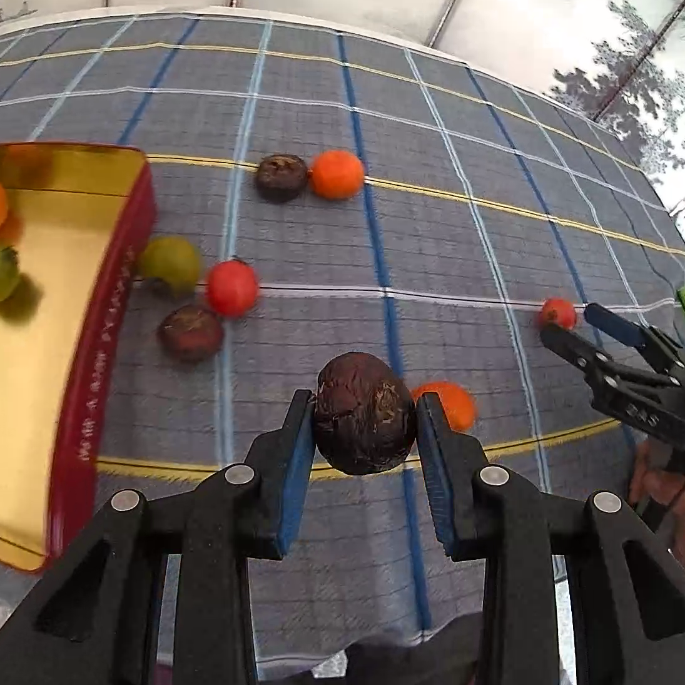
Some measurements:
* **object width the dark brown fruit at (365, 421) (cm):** 3.0
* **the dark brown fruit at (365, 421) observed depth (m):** 0.103
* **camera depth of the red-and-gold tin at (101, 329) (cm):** 15.8
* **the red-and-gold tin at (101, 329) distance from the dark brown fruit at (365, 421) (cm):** 14.2
